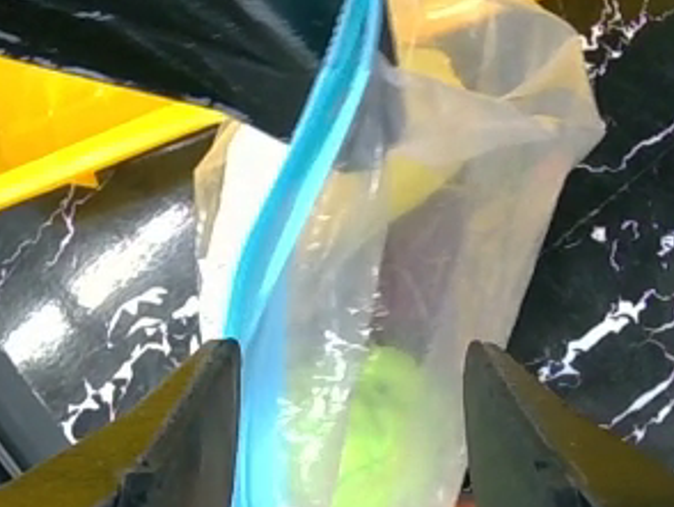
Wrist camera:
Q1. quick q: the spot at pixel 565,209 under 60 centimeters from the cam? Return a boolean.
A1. True

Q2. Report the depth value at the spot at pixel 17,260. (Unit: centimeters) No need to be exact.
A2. Around 45 centimeters

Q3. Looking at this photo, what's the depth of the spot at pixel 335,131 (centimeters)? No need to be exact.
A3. Around 14 centimeters

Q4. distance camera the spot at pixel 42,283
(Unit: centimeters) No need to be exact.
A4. Around 45 centimeters

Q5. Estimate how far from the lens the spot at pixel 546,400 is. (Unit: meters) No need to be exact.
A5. Around 0.11 meters

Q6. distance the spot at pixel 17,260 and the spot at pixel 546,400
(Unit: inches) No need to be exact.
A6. Around 15 inches

